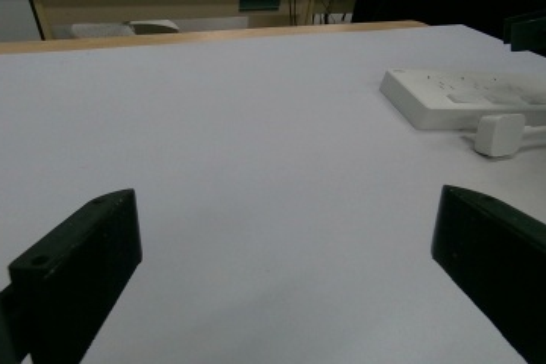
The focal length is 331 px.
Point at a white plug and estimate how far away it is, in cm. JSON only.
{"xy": [500, 134], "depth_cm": 28.2}
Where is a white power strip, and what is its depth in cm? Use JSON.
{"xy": [477, 95], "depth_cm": 33.5}
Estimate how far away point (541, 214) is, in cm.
24.1
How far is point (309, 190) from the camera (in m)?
0.238
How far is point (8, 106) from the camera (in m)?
0.277
